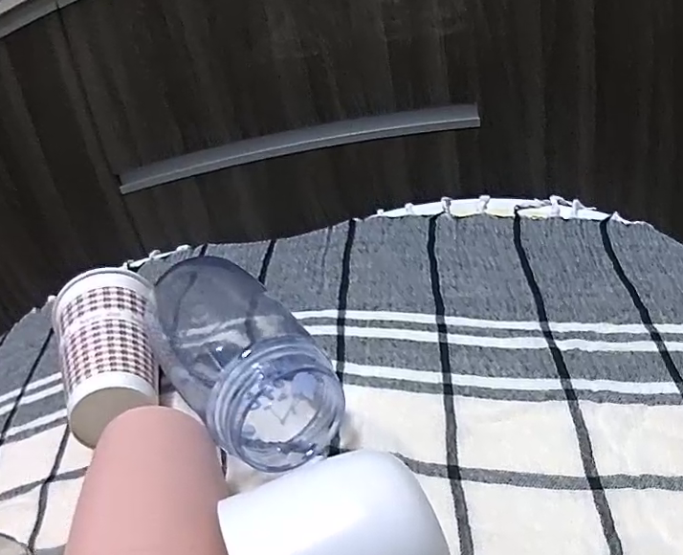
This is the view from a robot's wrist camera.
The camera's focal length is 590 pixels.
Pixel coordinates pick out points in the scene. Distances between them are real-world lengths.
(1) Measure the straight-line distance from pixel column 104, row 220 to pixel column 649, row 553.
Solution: 39.6 in.
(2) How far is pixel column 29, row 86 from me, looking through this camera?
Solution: 34.1 in.
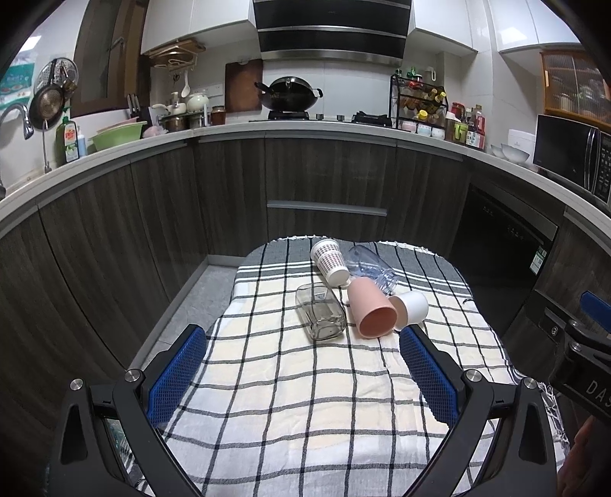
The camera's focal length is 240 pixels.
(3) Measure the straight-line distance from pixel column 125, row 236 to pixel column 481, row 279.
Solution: 56.4 in.
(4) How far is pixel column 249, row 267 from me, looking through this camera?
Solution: 22.6 in.
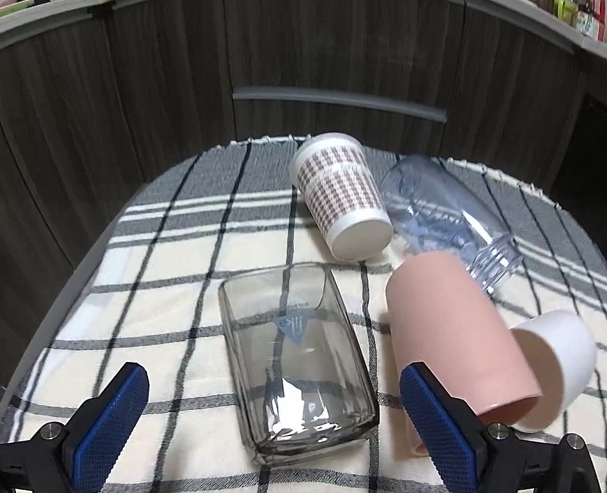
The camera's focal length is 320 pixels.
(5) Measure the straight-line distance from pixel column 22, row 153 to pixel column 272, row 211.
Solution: 26.6 in.
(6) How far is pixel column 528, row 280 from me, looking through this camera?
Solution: 9.8 in.
